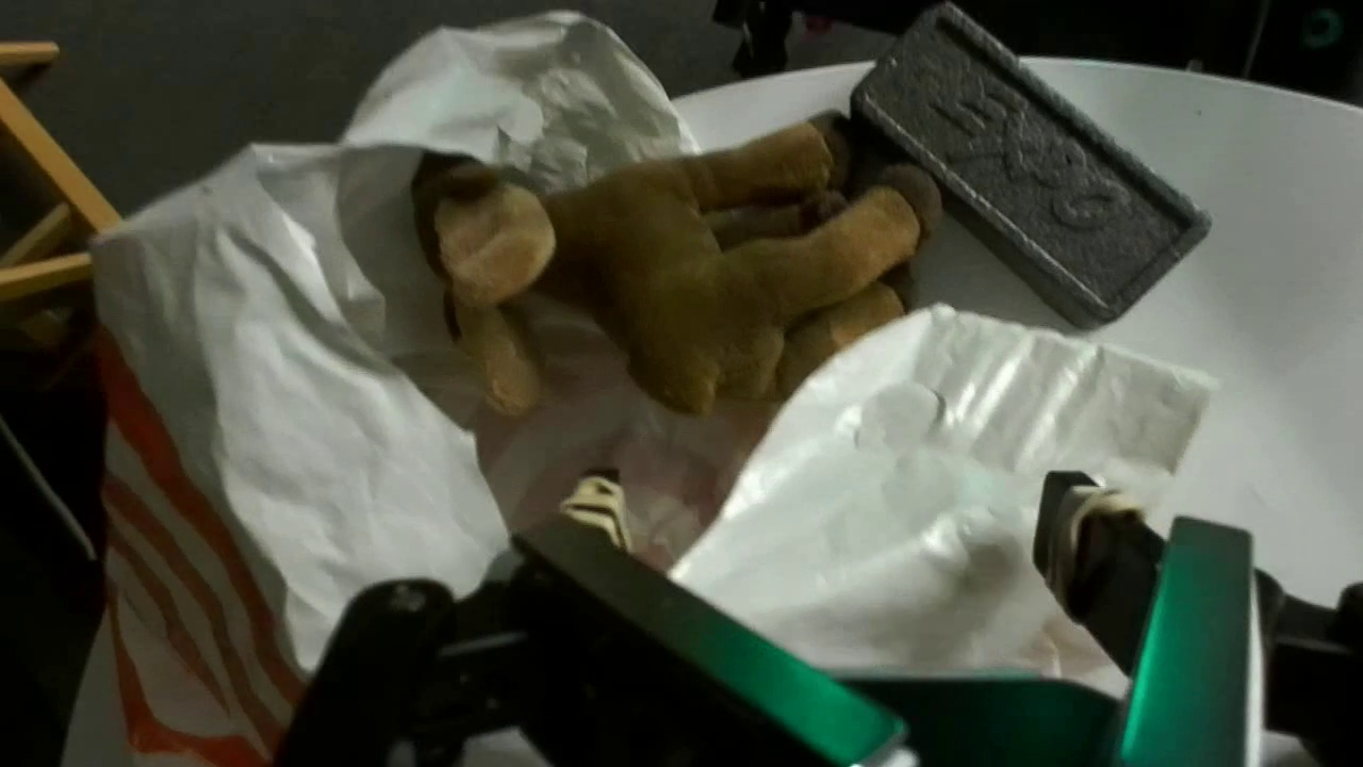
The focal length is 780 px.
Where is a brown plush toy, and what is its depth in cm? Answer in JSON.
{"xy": [731, 299], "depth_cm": 22.9}
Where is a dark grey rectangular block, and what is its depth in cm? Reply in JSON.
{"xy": [1077, 214], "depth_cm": 27.4}
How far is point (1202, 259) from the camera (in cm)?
29.3
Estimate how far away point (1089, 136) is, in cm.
27.3
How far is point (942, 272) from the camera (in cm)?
31.1
